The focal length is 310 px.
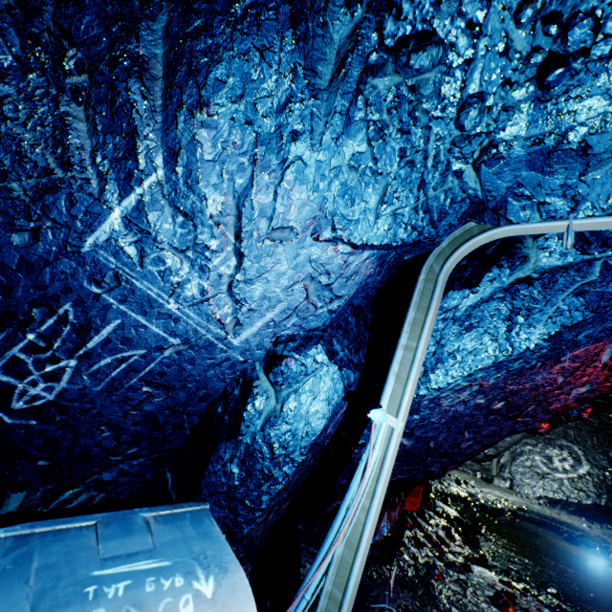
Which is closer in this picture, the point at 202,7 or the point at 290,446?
the point at 202,7

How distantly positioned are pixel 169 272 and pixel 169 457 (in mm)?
1900

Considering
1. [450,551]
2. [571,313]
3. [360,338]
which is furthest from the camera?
[450,551]

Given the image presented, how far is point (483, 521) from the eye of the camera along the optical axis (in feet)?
28.5

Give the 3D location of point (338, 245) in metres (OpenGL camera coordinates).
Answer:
(0.26, 0.47, -2.39)

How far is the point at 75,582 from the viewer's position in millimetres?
1660

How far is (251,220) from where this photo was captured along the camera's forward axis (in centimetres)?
205

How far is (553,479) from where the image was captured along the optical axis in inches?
530

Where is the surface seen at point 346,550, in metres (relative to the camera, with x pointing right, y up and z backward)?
(0.30, -1.78, -2.23)

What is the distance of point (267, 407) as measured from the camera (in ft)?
8.71

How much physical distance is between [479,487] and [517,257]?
14.0m

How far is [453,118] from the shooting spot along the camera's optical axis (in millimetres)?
1909

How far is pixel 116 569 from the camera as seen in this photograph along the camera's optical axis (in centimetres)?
180

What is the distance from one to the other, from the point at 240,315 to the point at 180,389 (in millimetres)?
834

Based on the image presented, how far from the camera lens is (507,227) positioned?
241 centimetres

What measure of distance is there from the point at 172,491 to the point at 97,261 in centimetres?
223

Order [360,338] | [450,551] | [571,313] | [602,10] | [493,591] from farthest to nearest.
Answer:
[450,551] → [493,591] → [360,338] → [571,313] → [602,10]

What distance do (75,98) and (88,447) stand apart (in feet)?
8.11

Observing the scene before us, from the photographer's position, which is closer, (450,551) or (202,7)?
(202,7)

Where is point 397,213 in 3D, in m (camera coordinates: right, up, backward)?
(0.67, 0.68, -2.26)

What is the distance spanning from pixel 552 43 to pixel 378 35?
884 mm

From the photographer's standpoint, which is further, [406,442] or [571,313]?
[406,442]

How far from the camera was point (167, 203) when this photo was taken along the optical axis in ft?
6.05
